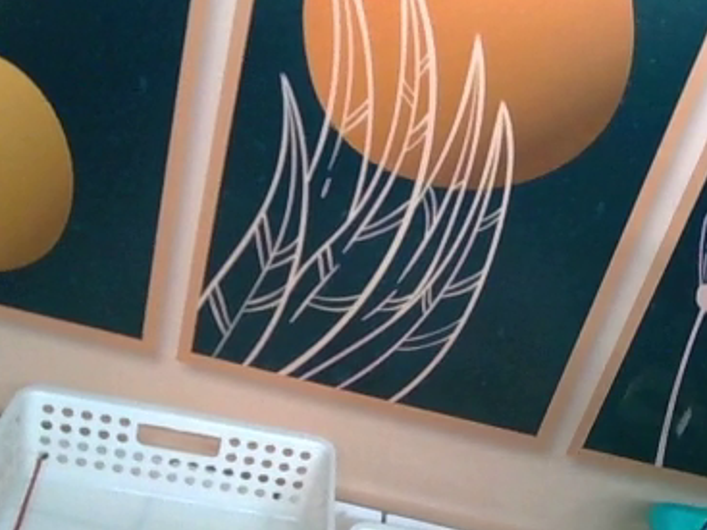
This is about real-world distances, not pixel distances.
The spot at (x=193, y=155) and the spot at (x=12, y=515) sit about 12.1 in from each other.
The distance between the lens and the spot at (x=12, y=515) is 22.9 in.
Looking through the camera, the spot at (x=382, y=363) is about 25.2 in away.
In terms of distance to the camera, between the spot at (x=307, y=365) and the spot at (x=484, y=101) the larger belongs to the spot at (x=307, y=365).
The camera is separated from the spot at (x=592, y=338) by 24.2 in.
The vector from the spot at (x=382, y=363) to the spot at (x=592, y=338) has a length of 6.9 in.
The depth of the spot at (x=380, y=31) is 21.1 in.
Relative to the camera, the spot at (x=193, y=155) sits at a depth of 22.9 in.
